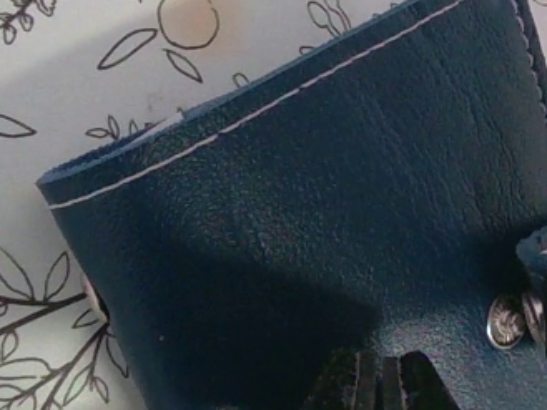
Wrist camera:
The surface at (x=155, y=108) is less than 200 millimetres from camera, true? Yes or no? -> Yes
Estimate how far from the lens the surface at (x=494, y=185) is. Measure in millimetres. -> It's roughly 107 millimetres from the lens.
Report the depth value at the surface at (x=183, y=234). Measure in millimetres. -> Depth: 86 millimetres.
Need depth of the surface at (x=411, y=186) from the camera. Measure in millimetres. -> 99 millimetres or so.
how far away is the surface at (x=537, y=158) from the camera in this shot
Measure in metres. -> Somewhere near 0.111 metres.
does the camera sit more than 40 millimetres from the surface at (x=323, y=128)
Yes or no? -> Yes
